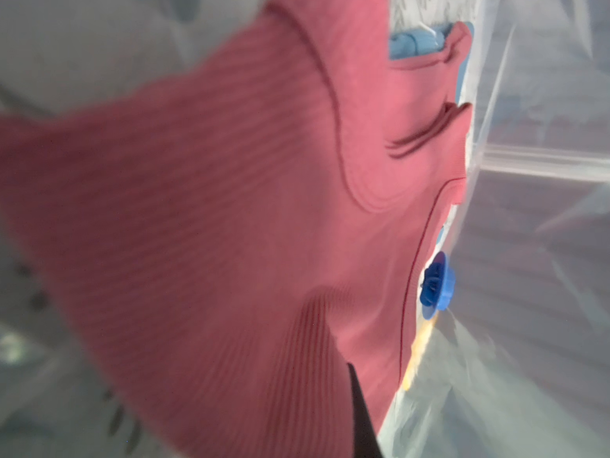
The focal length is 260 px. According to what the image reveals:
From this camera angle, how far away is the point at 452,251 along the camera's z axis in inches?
21.58

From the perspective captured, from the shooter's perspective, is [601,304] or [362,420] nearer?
[362,420]

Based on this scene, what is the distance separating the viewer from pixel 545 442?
0.380m

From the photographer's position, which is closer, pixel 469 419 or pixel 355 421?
pixel 355 421

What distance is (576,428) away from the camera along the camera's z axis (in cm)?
36.7

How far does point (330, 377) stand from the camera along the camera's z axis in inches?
3.06

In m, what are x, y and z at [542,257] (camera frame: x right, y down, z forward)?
(0.462, 0.051, 0.463)

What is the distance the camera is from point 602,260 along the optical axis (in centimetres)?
41.9

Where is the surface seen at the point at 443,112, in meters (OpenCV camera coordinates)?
(0.095, -0.074, 0.171)

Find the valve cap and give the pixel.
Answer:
(435, 283)

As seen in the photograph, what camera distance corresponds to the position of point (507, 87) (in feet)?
1.412

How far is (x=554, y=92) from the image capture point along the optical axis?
0.399 m

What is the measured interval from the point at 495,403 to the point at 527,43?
55.0 cm

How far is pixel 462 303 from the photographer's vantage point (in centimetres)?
50.3

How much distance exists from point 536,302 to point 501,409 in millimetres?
190

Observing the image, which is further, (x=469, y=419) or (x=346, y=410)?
(x=469, y=419)

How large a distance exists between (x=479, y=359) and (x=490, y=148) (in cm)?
42.7

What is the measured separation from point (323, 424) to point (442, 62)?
173mm
